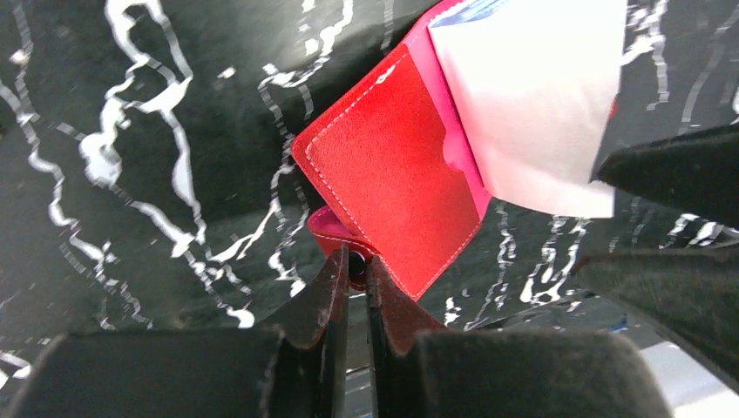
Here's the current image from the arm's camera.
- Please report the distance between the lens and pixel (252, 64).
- 0.137 m.
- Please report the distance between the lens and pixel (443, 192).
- 0.167 m.
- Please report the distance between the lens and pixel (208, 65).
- 0.133 m.
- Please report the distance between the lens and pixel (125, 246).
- 0.160 m.
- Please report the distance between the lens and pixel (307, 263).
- 0.197 m.
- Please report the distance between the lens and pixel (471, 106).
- 0.153 m.
